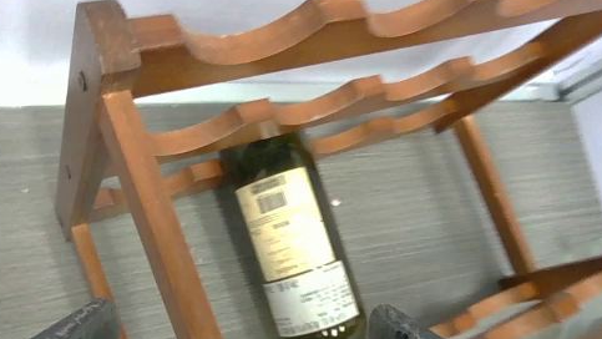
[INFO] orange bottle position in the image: Not in the image.
